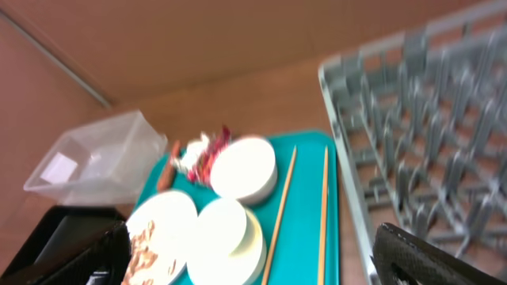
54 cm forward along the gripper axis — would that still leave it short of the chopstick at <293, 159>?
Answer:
Nope
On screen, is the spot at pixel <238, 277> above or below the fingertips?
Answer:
Below
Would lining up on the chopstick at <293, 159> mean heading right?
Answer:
Yep
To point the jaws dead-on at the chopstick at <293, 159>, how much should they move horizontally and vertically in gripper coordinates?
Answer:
Right by 7.2 cm, down by 14.6 cm
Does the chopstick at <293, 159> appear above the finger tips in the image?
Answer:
Yep
